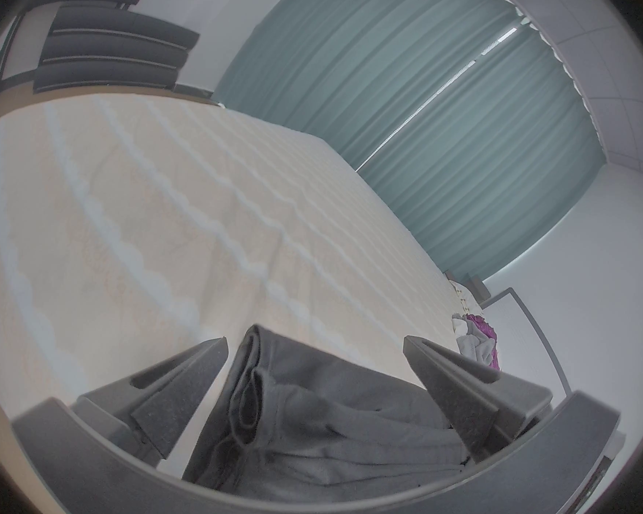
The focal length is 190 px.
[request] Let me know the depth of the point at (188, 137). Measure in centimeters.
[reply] 21.1cm.
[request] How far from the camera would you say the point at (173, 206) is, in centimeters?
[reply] 14.4cm.
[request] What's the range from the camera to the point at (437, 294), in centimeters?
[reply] 72.5cm.
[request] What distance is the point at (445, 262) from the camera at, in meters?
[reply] 1.640m.
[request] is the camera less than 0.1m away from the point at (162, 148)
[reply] No.
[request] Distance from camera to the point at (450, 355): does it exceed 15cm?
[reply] No.
